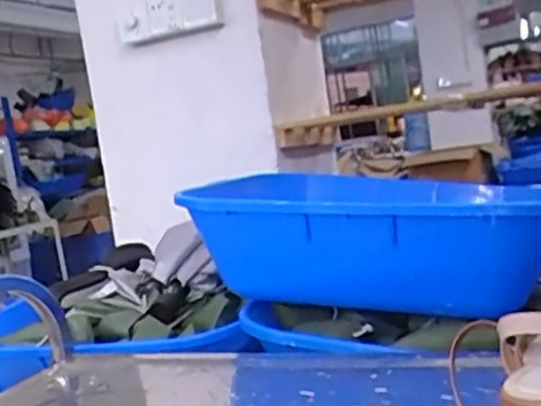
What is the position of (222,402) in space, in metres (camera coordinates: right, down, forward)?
(-0.054, 0.226, 0.742)

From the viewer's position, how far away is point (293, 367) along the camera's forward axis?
0.833 m

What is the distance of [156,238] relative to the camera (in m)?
1.592

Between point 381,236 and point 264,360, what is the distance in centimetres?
22.9

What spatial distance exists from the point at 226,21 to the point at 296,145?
343 millimetres

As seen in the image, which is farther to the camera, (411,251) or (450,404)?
(411,251)

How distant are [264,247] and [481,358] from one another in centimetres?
36.2

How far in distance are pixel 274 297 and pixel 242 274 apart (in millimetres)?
63

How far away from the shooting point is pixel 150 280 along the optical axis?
1.283m

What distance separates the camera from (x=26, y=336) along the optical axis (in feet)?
3.834

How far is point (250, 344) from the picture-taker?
938mm

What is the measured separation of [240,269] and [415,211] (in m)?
0.301

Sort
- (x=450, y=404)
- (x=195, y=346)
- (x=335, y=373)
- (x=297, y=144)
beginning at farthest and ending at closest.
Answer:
(x=297, y=144), (x=195, y=346), (x=335, y=373), (x=450, y=404)

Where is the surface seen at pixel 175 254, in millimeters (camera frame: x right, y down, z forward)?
(-210, 115, 1451)

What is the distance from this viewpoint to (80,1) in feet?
5.519

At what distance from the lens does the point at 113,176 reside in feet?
5.475

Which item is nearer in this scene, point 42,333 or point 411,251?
point 411,251

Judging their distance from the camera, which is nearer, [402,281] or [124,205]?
[402,281]

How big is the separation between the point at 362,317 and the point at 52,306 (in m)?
0.473

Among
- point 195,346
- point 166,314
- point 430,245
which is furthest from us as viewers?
point 166,314

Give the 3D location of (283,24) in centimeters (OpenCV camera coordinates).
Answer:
(3.4, -45.0, 164.8)

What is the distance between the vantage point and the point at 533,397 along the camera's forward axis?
0.509 m

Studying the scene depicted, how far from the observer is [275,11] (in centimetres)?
167.7
